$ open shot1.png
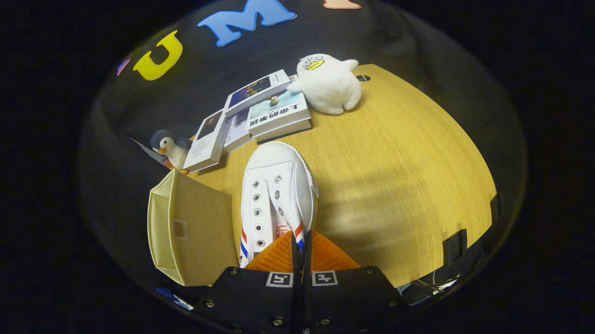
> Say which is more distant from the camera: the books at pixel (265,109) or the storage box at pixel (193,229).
The books.
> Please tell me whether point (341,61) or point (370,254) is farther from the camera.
Point (341,61).
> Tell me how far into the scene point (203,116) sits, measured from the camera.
~672 mm.
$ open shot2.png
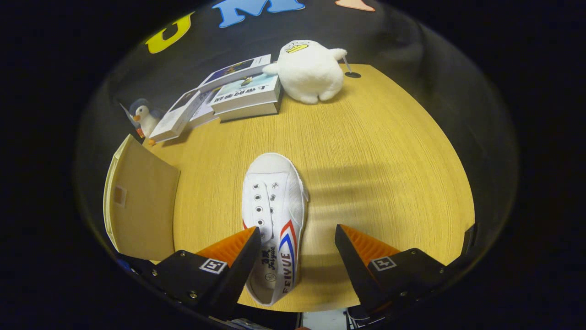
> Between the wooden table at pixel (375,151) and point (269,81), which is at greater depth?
Point (269,81).
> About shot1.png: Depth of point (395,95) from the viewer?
~332 mm.
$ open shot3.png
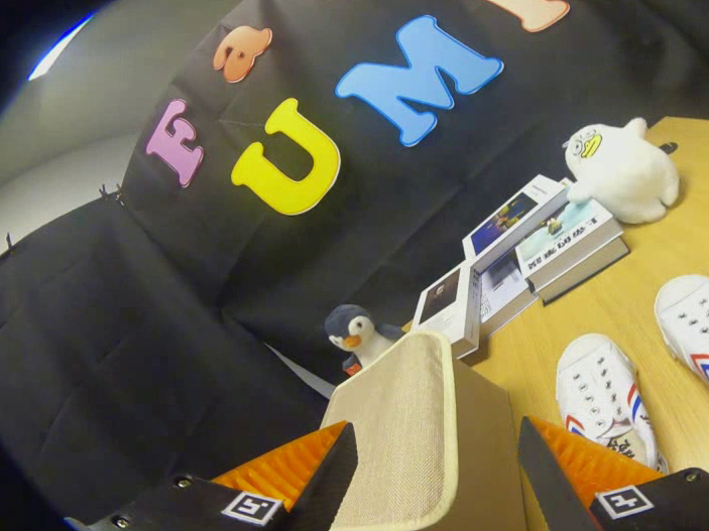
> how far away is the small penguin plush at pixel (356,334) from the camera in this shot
~663 mm.
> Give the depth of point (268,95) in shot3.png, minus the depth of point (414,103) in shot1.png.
546 mm.
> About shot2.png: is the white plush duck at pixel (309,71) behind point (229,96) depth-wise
Nope.
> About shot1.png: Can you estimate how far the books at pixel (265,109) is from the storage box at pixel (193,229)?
~375 mm.
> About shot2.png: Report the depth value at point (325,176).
~233 mm.
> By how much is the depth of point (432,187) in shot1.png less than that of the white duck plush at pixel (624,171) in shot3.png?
126 mm.
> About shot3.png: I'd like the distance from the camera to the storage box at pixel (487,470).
~234 mm.
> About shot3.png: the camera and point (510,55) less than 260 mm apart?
Nope.
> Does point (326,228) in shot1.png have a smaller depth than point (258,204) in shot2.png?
Nope.
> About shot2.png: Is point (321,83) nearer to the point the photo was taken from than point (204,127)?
Yep.
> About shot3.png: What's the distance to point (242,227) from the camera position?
~1072 mm.
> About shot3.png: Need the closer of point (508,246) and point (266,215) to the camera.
Point (508,246).
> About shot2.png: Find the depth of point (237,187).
~255 mm.
